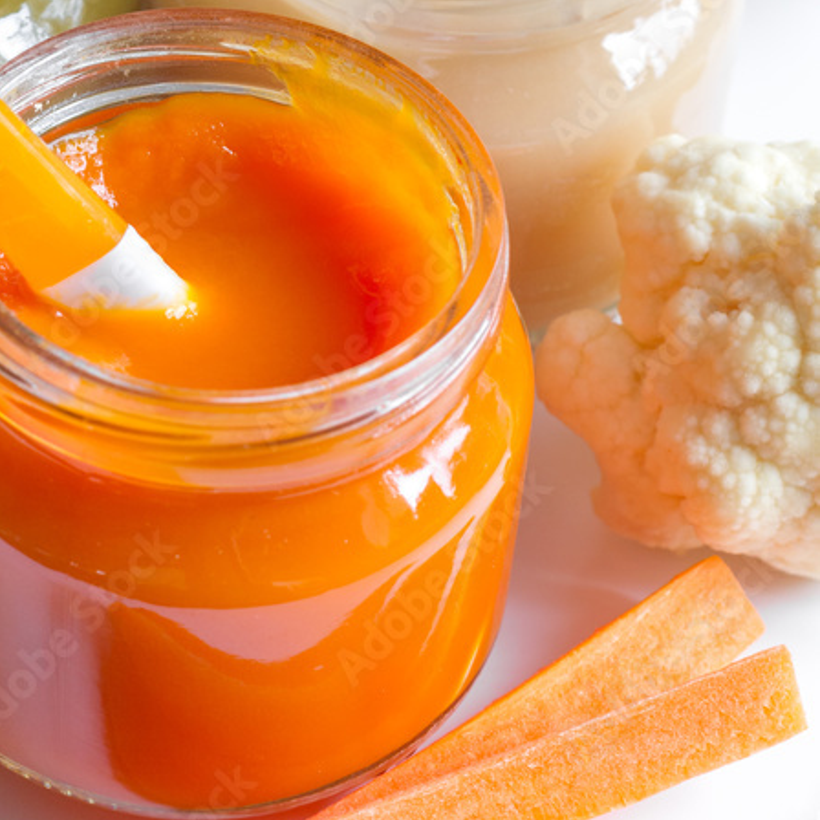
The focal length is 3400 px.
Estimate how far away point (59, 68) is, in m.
0.34
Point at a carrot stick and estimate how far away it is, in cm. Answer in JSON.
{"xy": [593, 678], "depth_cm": 34.5}
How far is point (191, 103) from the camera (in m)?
0.34
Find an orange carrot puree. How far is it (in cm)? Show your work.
Pixel: (185, 528)
Endpoints: (64, 786), (388, 110)
Apparent span = √((388 − 64)² + (786 − 110)²) = 750 px
True span ≈ 7.1 cm
Depth = focal length × true span ÷ apparent span = 3400 × 7.1 ÷ 750 = 32.2 cm
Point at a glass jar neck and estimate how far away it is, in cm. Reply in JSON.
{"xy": [220, 418], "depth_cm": 30.2}
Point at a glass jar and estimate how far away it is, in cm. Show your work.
Pixel: (200, 500)
Endpoints: (118, 802), (315, 33)
Apparent span = √((315 − 118)² + (802 − 33)²) = 794 px
True span ≈ 7.4 cm
Depth = focal length × true span ÷ apparent span = 3400 × 7.4 ÷ 794 = 31.7 cm
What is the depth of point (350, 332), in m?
0.32
